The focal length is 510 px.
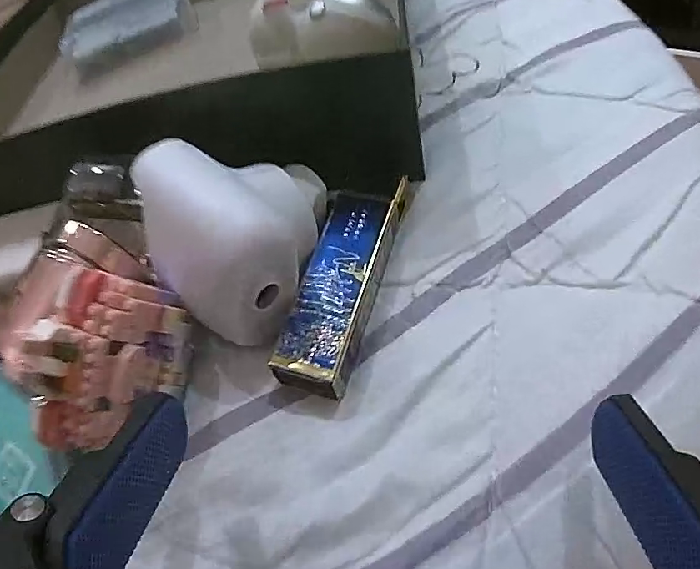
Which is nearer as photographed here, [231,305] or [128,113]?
[231,305]

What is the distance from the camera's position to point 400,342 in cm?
15.1

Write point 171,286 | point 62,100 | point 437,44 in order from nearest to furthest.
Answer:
point 171,286
point 437,44
point 62,100

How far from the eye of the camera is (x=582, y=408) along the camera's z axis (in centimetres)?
12.8

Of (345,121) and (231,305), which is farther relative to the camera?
(345,121)

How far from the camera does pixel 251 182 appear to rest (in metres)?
0.147

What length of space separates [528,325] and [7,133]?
33.3 centimetres

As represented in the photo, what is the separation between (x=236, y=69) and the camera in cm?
25.3

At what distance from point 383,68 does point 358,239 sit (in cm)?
5.3

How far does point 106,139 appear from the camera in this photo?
6.71 inches

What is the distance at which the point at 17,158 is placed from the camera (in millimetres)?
179

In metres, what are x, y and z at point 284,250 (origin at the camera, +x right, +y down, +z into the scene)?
(-0.018, -0.009, 0.138)

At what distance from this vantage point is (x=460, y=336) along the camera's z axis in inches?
5.81

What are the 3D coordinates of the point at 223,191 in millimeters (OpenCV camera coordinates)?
(-35, -25, 137)

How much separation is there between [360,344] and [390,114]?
0.074 metres

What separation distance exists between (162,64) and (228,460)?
24.0 centimetres

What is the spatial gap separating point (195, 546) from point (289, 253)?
0.286 ft

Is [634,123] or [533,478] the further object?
[634,123]

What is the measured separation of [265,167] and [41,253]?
0.083m

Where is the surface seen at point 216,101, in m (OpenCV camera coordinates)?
(-0.044, -0.059, 0.157)

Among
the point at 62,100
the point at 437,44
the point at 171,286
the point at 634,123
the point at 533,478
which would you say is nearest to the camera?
the point at 533,478

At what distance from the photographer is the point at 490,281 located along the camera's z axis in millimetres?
156

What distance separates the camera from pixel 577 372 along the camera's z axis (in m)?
0.134
